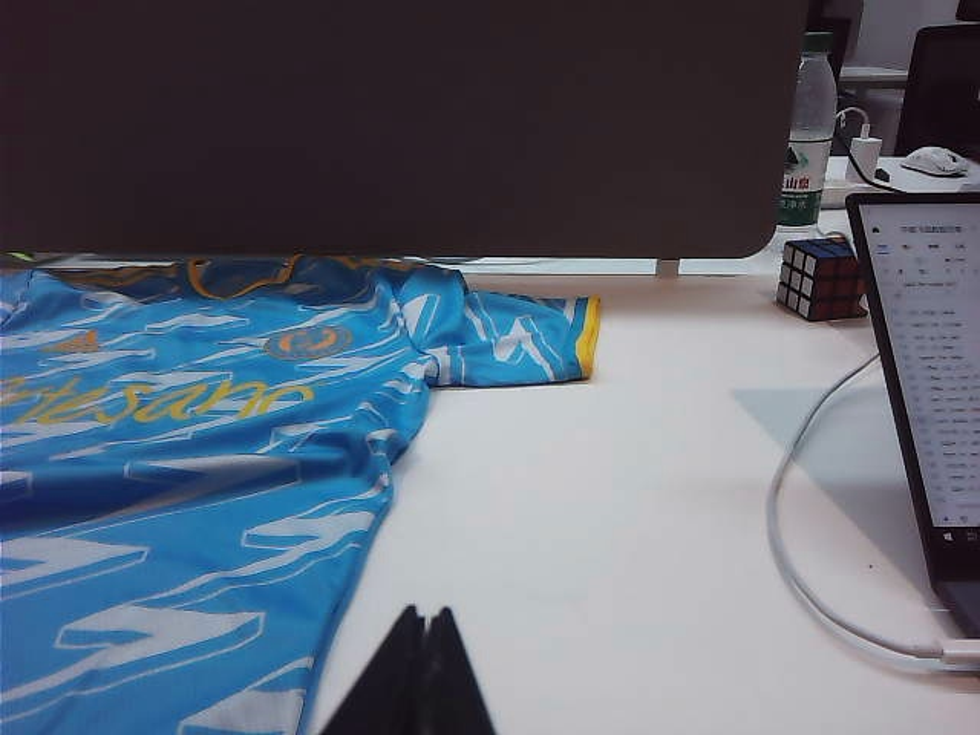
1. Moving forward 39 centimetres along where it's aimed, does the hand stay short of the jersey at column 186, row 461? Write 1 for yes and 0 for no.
0
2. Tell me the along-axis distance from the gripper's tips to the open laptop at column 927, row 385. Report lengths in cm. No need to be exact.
21
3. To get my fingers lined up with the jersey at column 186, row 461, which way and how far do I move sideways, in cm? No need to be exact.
left 18
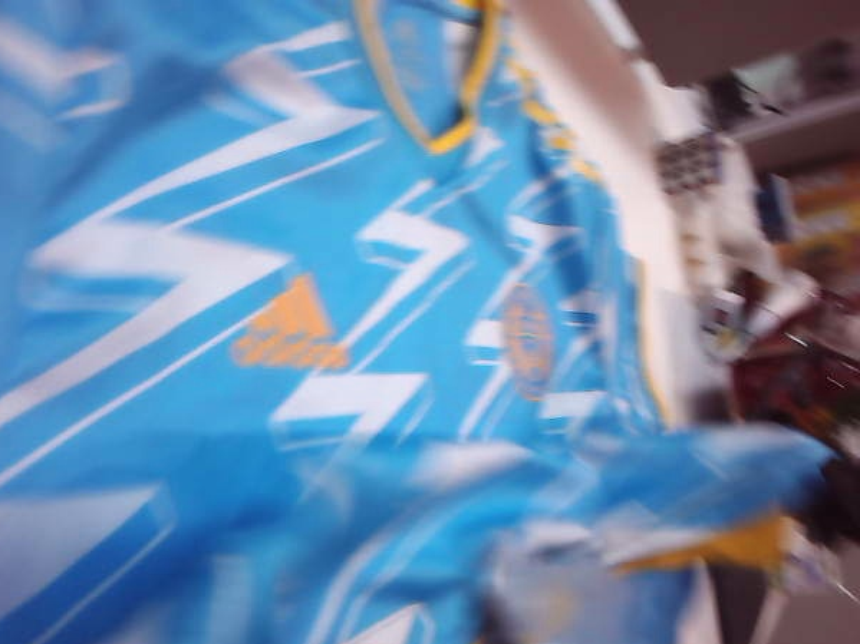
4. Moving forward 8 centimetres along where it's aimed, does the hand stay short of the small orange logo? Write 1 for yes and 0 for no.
1
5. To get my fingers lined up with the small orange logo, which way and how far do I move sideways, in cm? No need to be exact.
left 4
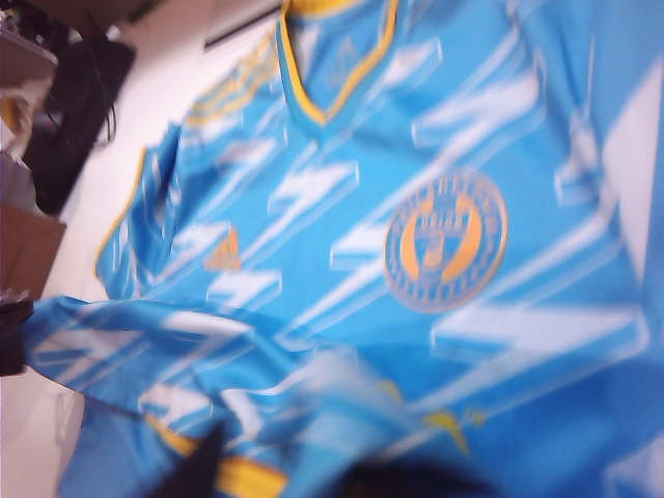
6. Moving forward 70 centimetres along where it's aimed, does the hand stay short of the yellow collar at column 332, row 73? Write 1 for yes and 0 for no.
0
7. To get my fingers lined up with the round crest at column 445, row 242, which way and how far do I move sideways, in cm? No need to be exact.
right 6
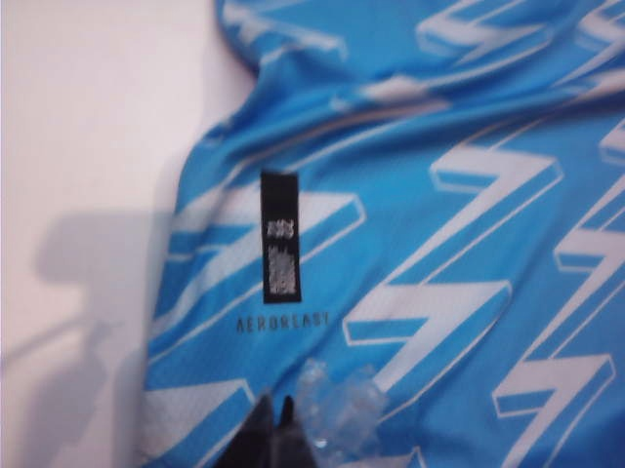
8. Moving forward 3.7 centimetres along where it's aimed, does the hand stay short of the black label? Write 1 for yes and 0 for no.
1
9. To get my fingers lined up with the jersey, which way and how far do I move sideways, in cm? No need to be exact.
right 7
